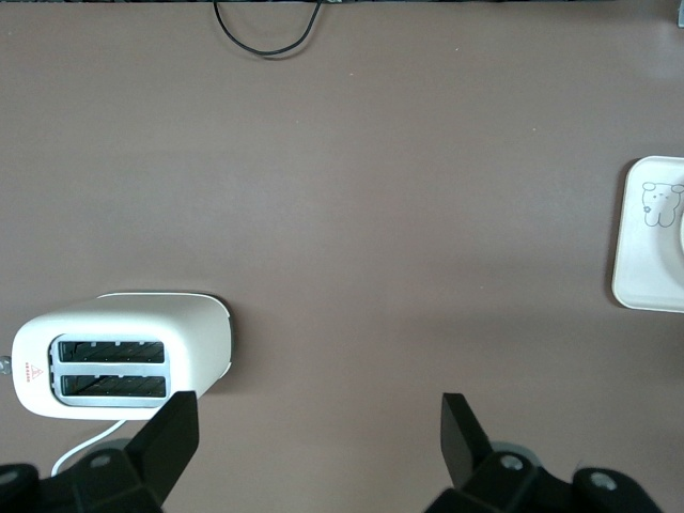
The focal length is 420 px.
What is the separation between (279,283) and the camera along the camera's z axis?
0.63 metres

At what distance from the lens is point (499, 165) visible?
60.6 cm

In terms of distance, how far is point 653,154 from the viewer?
598 mm

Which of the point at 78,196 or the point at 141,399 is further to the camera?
the point at 78,196

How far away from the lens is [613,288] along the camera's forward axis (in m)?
0.61

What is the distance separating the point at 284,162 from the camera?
2.021ft

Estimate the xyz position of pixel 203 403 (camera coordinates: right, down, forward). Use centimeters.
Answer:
(-22.2, 22.3, 64.5)

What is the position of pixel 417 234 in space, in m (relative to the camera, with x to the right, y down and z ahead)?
(0.107, -0.039, 0.617)

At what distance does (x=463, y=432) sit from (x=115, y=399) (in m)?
0.47

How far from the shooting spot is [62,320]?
0.46 m

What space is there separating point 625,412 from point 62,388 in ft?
2.52

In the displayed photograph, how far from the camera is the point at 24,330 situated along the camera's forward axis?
1.506ft

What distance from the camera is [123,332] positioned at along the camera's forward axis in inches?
18.17

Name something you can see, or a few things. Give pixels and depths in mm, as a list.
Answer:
- tray (646, 234): 602 mm

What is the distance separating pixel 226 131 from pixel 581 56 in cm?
53.0

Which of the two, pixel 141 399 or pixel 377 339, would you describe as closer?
pixel 141 399

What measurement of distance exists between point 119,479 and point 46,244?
679 millimetres
